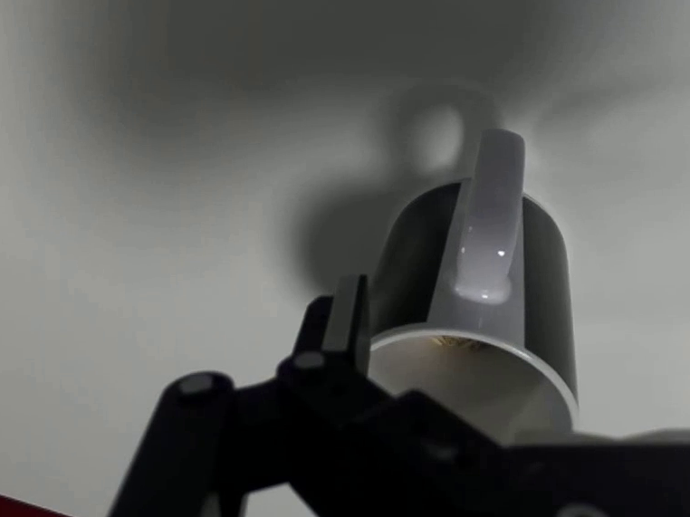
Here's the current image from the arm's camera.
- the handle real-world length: 6.1cm
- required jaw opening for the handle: 1.7cm
